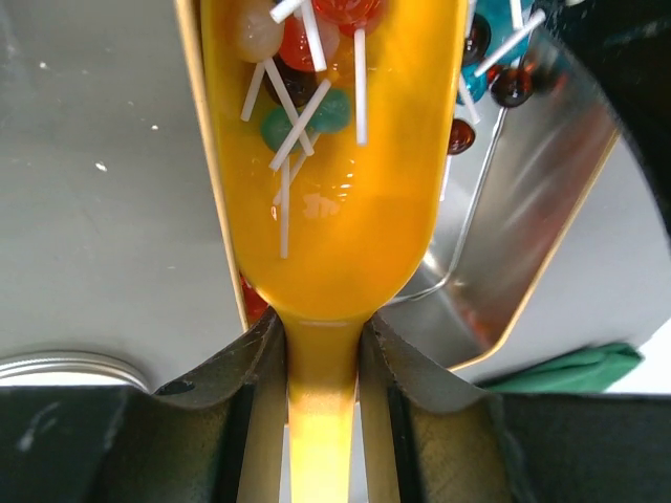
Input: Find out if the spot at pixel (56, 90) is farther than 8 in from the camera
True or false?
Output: false
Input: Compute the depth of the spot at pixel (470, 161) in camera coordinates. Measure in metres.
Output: 0.177 m, roughly.
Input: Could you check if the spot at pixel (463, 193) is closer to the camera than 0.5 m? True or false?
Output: true
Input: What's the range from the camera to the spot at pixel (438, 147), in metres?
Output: 0.110 m, roughly.
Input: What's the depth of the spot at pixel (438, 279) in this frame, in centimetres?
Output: That's 22.3 cm.
